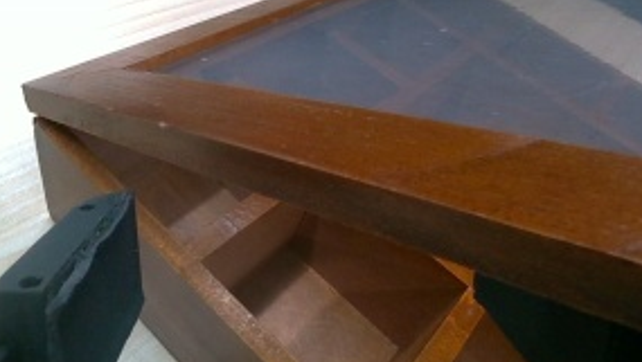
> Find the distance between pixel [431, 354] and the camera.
About 13.2 centimeters.
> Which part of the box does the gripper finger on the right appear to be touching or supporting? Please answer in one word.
Lid
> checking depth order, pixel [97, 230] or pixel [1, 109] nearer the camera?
Pixel [97, 230].
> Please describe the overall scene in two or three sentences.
A brown box with divided compartments rests on a pale surface, and its lid, which has a transparent panel set in a frame, is partly open. The compartments that can be seen appear to be empty. Dark gripper fingers are visible at the lower left and lower right of the view.
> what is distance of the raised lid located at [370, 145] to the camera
About 7.9 centimeters.
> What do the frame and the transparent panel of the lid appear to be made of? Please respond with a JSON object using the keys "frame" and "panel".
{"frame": "wood", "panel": "glass or clear plastic"}
